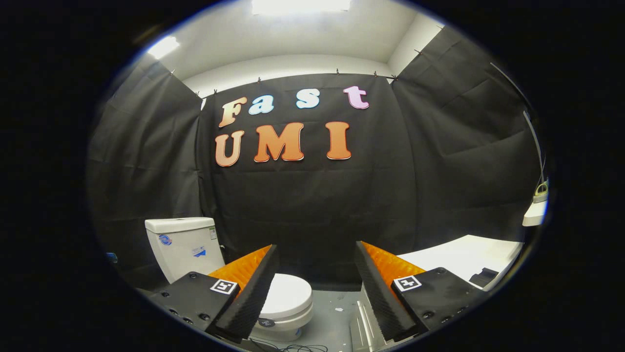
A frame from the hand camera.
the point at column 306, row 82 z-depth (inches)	51.7
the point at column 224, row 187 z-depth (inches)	51.3
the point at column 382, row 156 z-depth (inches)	43.9
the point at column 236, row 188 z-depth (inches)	50.3
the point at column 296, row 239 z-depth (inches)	46.3
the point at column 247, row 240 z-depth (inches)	48.8
